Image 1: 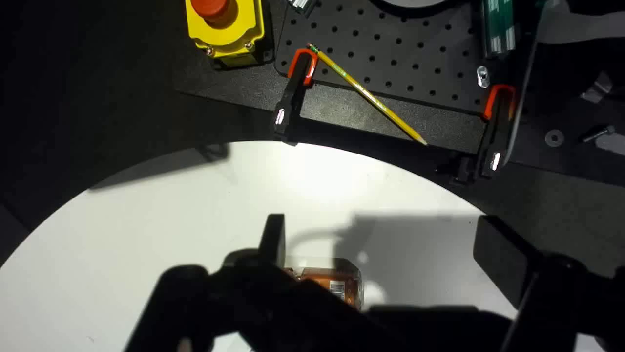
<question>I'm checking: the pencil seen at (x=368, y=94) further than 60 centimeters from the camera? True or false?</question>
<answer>False</answer>
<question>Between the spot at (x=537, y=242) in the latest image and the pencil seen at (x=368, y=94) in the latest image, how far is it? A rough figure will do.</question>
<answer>98 centimeters</answer>
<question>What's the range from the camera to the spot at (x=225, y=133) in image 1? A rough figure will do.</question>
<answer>129 centimeters</answer>
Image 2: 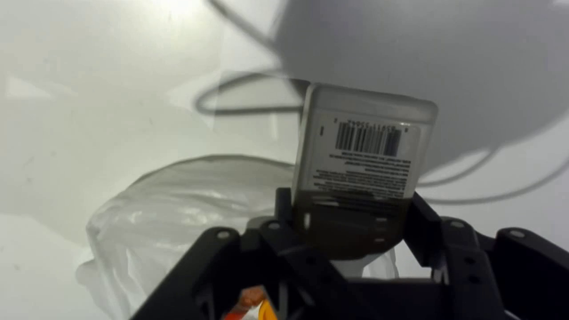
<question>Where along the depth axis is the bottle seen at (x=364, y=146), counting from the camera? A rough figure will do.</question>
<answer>13 centimeters</answer>
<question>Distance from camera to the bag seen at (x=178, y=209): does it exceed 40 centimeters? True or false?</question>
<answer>False</answer>
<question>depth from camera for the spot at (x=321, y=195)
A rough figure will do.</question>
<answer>14 centimeters</answer>
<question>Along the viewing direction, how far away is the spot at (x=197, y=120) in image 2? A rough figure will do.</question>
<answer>27 centimeters</answer>
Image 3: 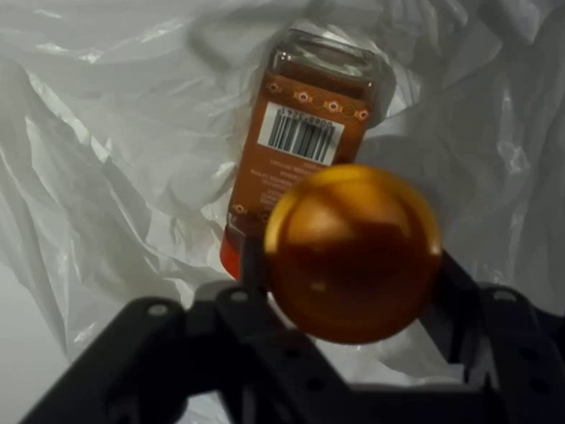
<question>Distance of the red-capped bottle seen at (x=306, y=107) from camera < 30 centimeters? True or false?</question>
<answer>True</answer>
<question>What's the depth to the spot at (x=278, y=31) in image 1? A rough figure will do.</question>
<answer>42 centimeters</answer>
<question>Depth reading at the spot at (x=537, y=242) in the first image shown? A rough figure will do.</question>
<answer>111 centimeters</answer>
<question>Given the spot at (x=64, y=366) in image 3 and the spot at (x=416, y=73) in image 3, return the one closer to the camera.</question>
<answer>The spot at (x=416, y=73) in image 3</answer>
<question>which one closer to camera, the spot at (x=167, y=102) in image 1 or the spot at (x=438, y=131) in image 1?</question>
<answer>The spot at (x=438, y=131) in image 1</answer>
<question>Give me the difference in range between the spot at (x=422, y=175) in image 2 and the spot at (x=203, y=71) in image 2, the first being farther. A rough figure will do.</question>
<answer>5 centimeters</answer>
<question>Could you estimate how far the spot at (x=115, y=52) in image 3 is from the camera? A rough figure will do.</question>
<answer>20 centimeters</answer>
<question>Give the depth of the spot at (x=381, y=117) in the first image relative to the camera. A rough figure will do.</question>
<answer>42 centimeters</answer>
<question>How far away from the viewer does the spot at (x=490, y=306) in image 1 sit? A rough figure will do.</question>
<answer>45 centimeters</answer>
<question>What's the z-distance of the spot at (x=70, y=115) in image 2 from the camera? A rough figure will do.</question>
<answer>26 centimeters</answer>
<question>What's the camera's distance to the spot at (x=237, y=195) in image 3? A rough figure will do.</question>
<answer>20 centimeters</answer>
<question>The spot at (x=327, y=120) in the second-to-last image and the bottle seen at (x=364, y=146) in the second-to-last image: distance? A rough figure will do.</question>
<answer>2 centimeters</answer>
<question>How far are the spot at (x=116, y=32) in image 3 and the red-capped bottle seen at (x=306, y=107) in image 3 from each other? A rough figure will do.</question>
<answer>8 centimeters</answer>
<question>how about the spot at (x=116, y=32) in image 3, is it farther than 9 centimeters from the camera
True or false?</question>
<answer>True</answer>
